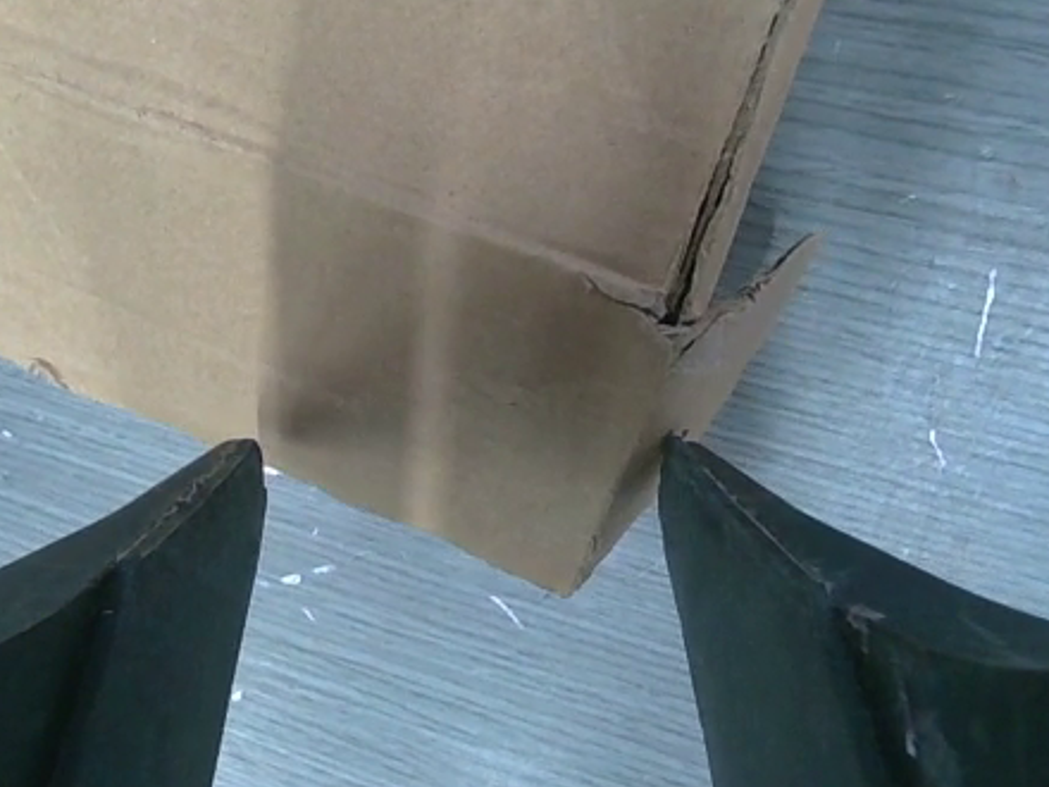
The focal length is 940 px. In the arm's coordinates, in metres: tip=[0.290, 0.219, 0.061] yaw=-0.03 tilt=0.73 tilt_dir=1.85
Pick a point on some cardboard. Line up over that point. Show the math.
Cardboard: pixel (318, 106)
Where the gripper would land: (452, 454)
Gap right in the image ≈ -0.016 m
Gap up in the image ≈ 0.054 m
Image right, in the arm's axes = (cos(yaw), sin(yaw)) = (cos(-0.03), sin(-0.03)) = (1.000, -0.030)
Image up, in the arm's axes = (-sin(yaw), cos(yaw)) = (0.030, 1.000)
Move = gap right × image right + gap up × image up = -0.016 × (1.000, -0.030) + 0.054 × (0.030, 1.000) = (-0.014, 0.054) m
Goal = tip + move = (0.290, 0.219) + (-0.014, 0.054) = (0.276, 0.273) m
Length of the move = √((-0.014)² + 0.054²) = 0.056 m
Already lined up (within 0.02 m)? 0.056 ≥ 0.02, so no
